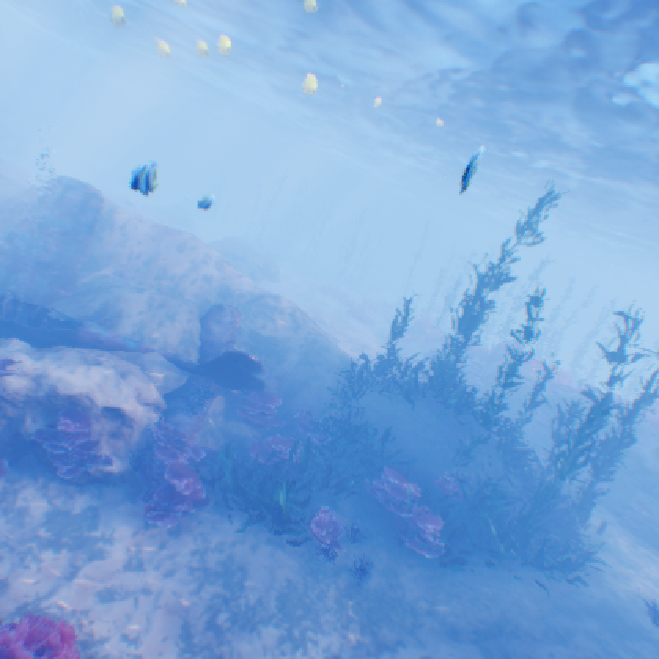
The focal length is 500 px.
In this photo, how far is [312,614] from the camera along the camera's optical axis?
9.66m

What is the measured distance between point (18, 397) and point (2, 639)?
5.41 m

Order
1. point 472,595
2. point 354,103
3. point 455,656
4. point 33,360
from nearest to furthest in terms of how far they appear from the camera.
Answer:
point 455,656, point 472,595, point 33,360, point 354,103

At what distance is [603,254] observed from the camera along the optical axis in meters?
55.8

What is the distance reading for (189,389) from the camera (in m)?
13.7

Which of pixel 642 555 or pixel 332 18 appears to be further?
pixel 332 18

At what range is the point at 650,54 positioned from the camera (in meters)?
13.4

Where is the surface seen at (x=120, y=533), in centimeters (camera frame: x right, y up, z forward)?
(-450, -441, 1051)

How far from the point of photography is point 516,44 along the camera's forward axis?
51.9 ft

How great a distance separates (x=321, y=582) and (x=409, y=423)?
5.49m

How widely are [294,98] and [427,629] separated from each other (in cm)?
3687

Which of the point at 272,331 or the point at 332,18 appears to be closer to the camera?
the point at 272,331

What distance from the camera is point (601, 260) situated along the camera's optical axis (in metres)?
62.2

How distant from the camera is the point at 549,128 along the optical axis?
22.1 metres

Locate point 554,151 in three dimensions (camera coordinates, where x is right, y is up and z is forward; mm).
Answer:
(10943, 8566, 25224)

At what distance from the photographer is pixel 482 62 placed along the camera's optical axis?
18.1 meters

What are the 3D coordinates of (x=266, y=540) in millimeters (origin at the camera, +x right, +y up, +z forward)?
(-1437, -4818, 11149)

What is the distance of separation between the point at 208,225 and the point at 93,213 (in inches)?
1542

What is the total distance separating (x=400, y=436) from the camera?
14.3m

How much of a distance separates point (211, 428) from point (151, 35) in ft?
111

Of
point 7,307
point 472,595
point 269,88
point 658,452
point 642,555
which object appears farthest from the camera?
point 269,88

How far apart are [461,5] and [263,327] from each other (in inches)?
442

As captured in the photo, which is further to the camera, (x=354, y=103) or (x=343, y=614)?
(x=354, y=103)
